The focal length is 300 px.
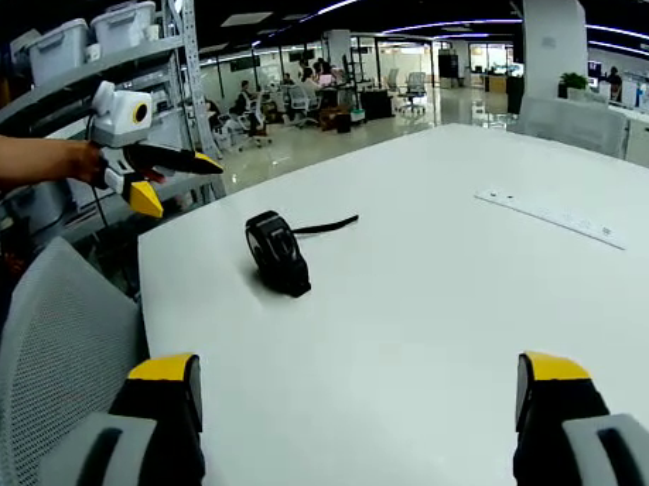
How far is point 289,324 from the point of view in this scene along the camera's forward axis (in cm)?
32.0

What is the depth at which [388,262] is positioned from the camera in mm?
384

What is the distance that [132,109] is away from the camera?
10.89 inches

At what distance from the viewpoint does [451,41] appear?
4.72 metres

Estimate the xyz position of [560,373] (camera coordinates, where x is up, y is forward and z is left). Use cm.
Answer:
(-4.9, 7.3, -8.0)

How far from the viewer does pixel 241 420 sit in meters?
0.22

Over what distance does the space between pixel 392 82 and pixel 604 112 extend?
5255 millimetres

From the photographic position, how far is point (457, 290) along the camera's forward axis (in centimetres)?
31.6

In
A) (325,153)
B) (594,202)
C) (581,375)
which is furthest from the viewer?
(325,153)

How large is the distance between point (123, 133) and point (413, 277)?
0.40 meters

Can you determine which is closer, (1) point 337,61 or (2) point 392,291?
(2) point 392,291

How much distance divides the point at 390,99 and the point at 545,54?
3.00 meters

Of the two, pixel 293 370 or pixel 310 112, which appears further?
pixel 310 112

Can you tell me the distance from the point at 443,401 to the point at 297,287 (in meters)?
0.21

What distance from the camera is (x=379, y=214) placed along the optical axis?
499 mm

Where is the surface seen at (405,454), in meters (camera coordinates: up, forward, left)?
(-0.161, 0.178, -0.054)

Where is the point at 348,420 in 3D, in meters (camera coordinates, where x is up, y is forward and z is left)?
(-0.145, 0.213, -0.015)

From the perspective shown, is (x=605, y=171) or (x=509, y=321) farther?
(x=605, y=171)

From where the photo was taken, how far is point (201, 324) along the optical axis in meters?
0.34

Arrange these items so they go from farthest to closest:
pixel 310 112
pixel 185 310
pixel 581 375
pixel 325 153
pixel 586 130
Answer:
pixel 310 112, pixel 325 153, pixel 586 130, pixel 185 310, pixel 581 375

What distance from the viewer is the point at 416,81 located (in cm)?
500.3

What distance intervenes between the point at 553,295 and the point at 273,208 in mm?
503

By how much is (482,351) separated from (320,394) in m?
0.15
